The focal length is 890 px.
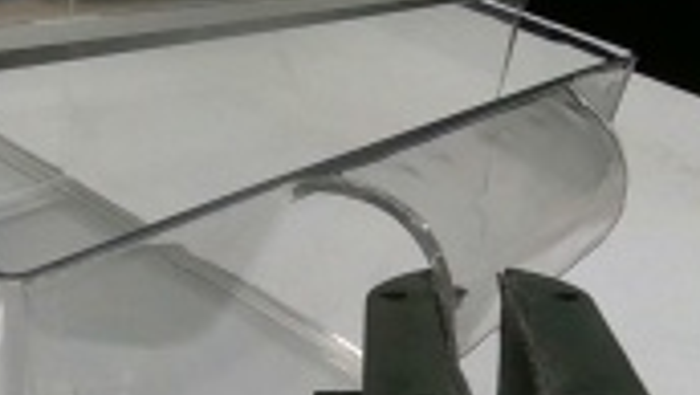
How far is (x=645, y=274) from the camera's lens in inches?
13.06

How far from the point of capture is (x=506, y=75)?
0.197 m

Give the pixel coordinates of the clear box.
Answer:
(26,177)

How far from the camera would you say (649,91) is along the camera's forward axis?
1.843 ft

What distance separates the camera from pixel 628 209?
38.6 centimetres
